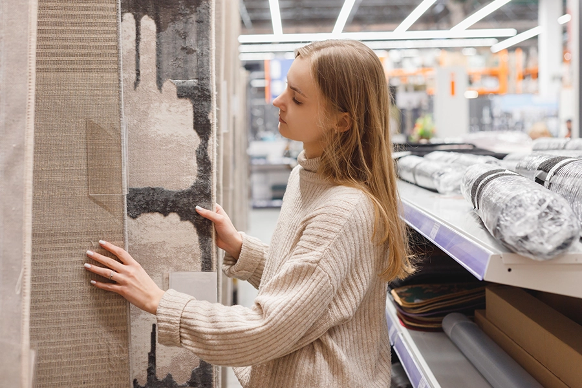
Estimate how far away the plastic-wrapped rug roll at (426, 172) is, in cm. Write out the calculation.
Opposite edges: (396, 165), (460, 181)
Physical size: about 22.3 cm
Apparent size = sqrt((460 - 396)^2 + (181 - 165)^2) = 66 px
Focal length: about 540 px
Depth = focal length * physical size / apparent size = 540 * 22.3 / 66 = 182.5 cm
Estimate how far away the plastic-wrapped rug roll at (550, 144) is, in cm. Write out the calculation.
Opposite edges: (533, 142), (569, 140)
Physical size: about 15.1 cm
Apparent size = sqrt((569 - 533)^2 + (142 - 140)^2) = 36 px
Depth = focal length * physical size / apparent size = 540 * 15.1 / 36 = 226.5 cm
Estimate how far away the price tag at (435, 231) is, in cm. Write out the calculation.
Opposite edges: (437, 222), (431, 238)
Physical size: about 4.1 cm
Apparent size = sqrt((437 - 431)^2 + (238 - 222)^2) = 17 px
Depth = focal length * physical size / apparent size = 540 * 4.1 / 17 = 130.2 cm
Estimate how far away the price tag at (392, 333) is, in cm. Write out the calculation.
Opposite edges: (392, 325), (393, 344)
Physical size: about 7.1 cm
Apparent size = sqrt((393 - 392)^2 + (344 - 325)^2) = 19 px
Depth = focal length * physical size / apparent size = 540 * 7.1 / 19 = 201.8 cm
